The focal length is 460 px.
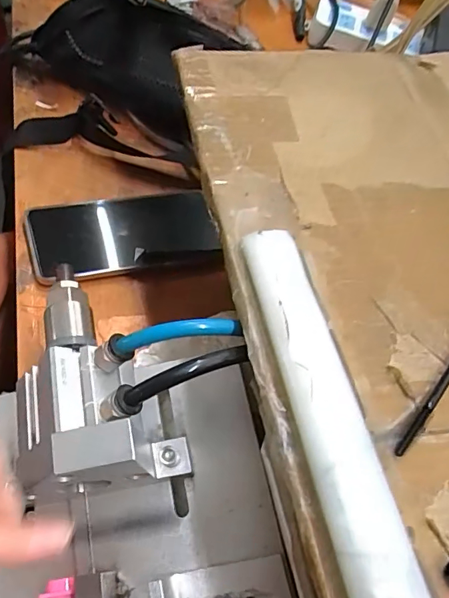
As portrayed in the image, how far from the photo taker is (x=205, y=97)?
1.024 feet

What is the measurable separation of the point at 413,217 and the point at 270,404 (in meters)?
0.15

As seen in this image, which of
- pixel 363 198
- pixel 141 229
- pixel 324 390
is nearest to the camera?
pixel 324 390

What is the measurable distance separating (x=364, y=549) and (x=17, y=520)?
0.404ft

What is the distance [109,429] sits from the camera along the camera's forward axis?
196 millimetres

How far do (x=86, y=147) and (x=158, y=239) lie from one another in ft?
0.41

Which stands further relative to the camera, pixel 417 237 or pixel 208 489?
pixel 417 237

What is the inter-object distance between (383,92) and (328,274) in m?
0.17

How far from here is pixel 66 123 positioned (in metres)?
0.44

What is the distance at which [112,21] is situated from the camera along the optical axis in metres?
0.45

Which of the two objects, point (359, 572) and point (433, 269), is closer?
point (359, 572)

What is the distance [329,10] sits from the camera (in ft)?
2.12

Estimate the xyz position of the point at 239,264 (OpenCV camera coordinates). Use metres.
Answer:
(0.005, -0.014, 0.230)

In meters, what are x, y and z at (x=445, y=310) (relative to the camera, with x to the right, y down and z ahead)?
(0.104, 0.009, 0.246)

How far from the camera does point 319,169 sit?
0.952 feet

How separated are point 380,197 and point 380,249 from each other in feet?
0.14

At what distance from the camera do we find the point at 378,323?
0.764 ft

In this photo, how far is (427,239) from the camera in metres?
0.28

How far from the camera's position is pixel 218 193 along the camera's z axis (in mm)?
262

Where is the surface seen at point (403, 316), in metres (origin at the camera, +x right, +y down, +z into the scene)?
(0.083, 0.011, 0.239)

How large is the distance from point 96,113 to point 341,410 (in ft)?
1.25

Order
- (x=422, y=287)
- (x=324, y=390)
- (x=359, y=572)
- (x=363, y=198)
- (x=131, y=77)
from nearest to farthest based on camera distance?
(x=359, y=572) → (x=324, y=390) → (x=422, y=287) → (x=363, y=198) → (x=131, y=77)

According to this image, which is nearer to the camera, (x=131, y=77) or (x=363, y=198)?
(x=363, y=198)
